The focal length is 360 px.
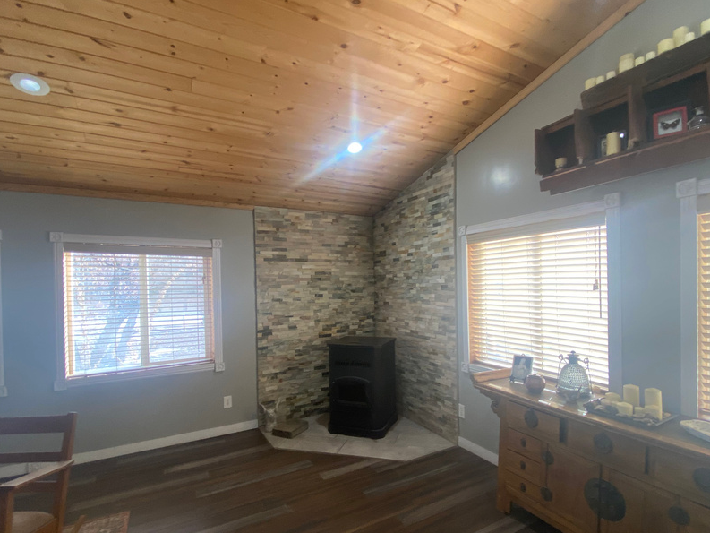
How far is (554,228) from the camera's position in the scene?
8.02ft

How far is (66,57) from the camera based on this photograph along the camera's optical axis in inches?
82.9

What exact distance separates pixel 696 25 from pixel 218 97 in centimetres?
270

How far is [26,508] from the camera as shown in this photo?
2.54 m

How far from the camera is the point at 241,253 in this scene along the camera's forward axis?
386 cm

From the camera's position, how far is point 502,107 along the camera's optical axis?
9.23 feet

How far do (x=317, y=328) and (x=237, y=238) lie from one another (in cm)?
133

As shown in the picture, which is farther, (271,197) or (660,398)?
(271,197)

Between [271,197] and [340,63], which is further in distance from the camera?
[271,197]

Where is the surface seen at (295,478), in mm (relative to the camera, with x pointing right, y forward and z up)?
(-464, 2744, -1678)

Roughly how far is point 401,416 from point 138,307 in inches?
115

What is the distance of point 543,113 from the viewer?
2536 mm

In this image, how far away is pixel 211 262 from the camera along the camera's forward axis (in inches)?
147

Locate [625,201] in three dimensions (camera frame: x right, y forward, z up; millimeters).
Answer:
(1586, 2033, 375)

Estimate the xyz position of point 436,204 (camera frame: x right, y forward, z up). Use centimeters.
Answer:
(81, 349, 59)

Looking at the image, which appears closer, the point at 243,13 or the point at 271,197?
the point at 243,13

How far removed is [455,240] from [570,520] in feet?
7.22

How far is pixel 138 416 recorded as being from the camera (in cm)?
334

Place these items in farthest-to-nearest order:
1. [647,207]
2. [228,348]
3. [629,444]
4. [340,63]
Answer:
1. [228,348]
2. [340,63]
3. [647,207]
4. [629,444]

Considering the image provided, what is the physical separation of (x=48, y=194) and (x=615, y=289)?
4304mm

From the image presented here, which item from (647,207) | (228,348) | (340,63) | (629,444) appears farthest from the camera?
(228,348)

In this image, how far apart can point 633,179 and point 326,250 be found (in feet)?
9.83

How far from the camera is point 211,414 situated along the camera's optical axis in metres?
3.64
